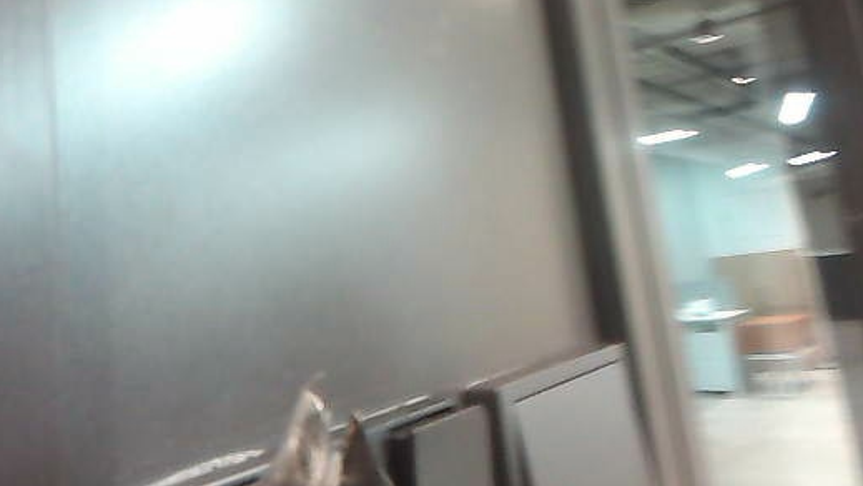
Input: Do I correct left or right to get aligned with the plates at (566, 451)?
Output: right
Input: If the gripper moves 3 centimeters in the direction it points, is it still short of the plates at (566, 451), or not?
Output: yep
Input: Up-down offset from the TCP line to the plates at (566, 451), per the wrist camera? I need it in cm.
Output: 9.0 centimeters down
